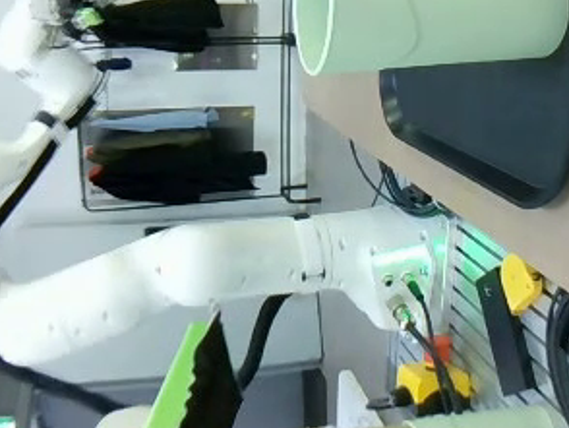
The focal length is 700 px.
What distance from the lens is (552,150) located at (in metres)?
0.432

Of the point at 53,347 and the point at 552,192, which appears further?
the point at 53,347

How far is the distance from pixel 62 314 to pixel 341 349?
376.4cm

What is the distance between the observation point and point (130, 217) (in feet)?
14.020

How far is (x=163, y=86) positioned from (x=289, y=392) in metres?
2.447

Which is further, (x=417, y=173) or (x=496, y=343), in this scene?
(x=496, y=343)

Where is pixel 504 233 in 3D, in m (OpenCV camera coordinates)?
(0.163, 0.016, 0.508)

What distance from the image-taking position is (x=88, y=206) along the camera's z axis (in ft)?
13.783

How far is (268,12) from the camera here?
13.413 feet

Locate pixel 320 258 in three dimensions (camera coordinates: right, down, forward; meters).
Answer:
(0.048, 0.061, 0.956)

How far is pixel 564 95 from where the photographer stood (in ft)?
1.352

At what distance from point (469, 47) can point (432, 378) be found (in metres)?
0.605

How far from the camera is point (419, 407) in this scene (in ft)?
2.972

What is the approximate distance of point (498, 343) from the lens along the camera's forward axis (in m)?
0.795

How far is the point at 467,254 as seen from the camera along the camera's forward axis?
2.922 feet

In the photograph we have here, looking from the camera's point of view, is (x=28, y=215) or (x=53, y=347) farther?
(x=28, y=215)

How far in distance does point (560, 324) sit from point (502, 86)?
298 mm
